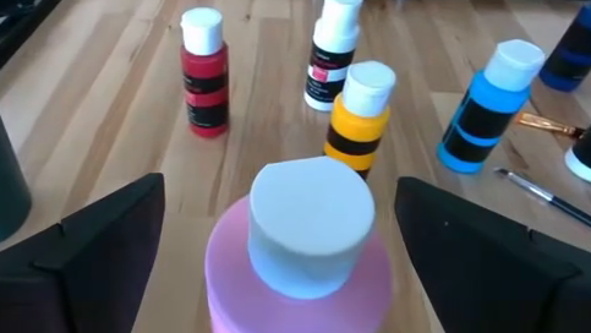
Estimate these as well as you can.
[request] A gripper starting at the camera moves straight at a fixed speed. Which of the pink bottle at pixel (296, 251) or the yellow bottle at pixel (361, 110) takes less time to reach?
[reply] the pink bottle
[request] If this image were spun half a turn, would the gripper appear left of the yellow bottle at pixel (361, 110)?
[reply] no
